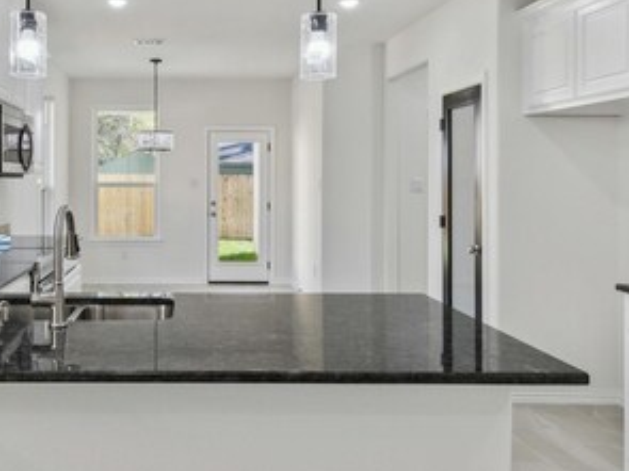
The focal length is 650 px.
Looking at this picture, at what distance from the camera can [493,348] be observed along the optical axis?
192 cm

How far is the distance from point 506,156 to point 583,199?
502 millimetres

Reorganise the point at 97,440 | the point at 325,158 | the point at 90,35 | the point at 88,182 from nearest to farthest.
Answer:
the point at 97,440 < the point at 90,35 < the point at 325,158 < the point at 88,182

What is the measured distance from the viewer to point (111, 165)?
772 cm

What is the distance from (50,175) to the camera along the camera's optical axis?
6146 millimetres

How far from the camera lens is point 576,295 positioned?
14.3ft

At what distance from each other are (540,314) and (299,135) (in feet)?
13.2

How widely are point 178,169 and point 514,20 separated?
4718 mm

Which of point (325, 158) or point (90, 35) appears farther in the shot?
point (325, 158)

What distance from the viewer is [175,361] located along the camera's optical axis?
1627 mm

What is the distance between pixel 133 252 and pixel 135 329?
6.22 meters

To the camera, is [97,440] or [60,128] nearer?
[97,440]

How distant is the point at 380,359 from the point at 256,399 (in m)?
0.34

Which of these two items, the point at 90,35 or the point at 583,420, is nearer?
the point at 583,420

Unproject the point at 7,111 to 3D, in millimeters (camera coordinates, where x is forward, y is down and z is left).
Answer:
(3328, -679, 1695)

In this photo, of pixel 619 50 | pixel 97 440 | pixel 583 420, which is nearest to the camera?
pixel 97 440

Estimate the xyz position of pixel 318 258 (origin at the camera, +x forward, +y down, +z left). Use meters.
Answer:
(6.79, 0.22, 0.00)

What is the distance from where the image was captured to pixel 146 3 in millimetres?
4278

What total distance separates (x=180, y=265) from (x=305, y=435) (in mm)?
6449

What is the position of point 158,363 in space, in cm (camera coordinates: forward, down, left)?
(161, 32, 39)

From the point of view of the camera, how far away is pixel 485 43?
4359 millimetres

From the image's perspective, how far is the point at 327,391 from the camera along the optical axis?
1.81 meters

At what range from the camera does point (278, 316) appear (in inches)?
85.2
